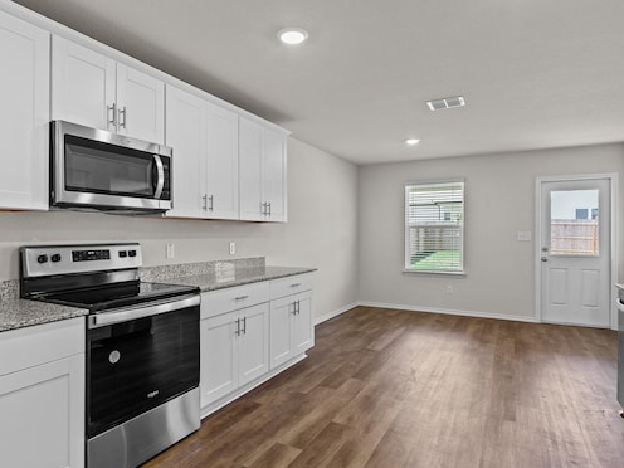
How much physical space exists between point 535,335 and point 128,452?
4835 millimetres

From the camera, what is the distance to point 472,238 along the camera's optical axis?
638 cm

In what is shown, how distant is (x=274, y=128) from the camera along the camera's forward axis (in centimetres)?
406

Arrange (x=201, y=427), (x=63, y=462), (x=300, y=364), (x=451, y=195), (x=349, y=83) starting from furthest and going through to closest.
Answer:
(x=451, y=195)
(x=300, y=364)
(x=349, y=83)
(x=201, y=427)
(x=63, y=462)

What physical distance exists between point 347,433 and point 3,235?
2333mm

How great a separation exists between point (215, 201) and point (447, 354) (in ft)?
9.40

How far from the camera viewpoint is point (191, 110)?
301cm

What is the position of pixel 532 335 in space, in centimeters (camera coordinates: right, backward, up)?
(269, -528, -123)

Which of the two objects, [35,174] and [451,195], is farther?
[451,195]

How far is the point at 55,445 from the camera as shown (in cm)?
181

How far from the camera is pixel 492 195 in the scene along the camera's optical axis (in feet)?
20.5

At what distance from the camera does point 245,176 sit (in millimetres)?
3629

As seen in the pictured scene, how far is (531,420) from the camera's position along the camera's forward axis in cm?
293

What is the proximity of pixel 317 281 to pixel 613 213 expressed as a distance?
3888mm

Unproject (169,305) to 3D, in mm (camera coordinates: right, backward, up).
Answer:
(-830, -2385, -411)

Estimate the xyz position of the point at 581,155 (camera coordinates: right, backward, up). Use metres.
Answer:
(3.58, -5.75, 1.05)

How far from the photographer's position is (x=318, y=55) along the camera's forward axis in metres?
2.78

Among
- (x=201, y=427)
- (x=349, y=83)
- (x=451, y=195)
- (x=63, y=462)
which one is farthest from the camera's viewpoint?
(x=451, y=195)

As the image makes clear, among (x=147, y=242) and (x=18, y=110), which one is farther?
(x=147, y=242)

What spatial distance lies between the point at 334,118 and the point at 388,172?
9.32 ft

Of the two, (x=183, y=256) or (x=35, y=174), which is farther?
(x=183, y=256)

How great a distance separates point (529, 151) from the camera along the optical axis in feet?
19.7

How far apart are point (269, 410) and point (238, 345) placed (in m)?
0.51
